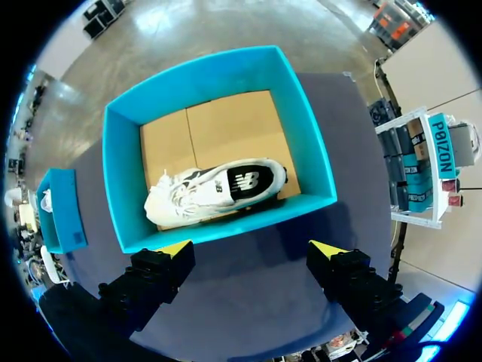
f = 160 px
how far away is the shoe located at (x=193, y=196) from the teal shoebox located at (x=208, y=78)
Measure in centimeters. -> distance from the teal shoebox located at (x=208, y=78) to the shoe located at (x=193, y=196) is roughly 23.4 centimeters
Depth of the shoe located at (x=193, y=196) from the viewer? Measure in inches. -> The distance between the lens and the shoe located at (x=193, y=196) is 9.5 inches.
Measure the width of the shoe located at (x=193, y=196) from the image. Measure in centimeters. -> Width-wise, the shoe located at (x=193, y=196) comes in at 7.3 centimeters.
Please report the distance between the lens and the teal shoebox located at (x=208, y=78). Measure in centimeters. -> In this image, the depth of the teal shoebox located at (x=208, y=78) is roughly 26.1 centimeters.
